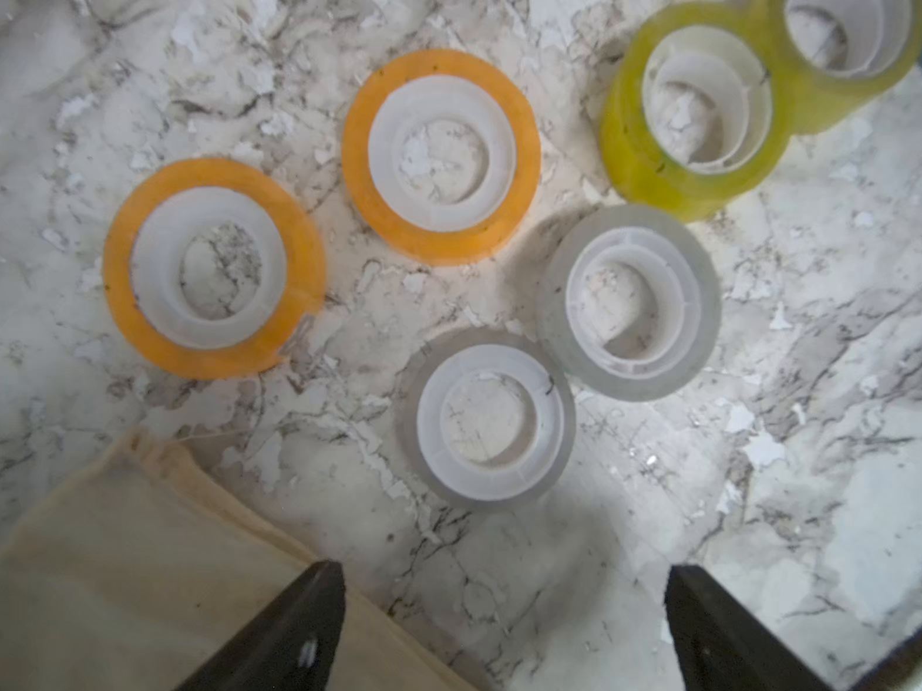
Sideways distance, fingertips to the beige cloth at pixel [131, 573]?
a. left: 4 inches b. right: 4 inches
a
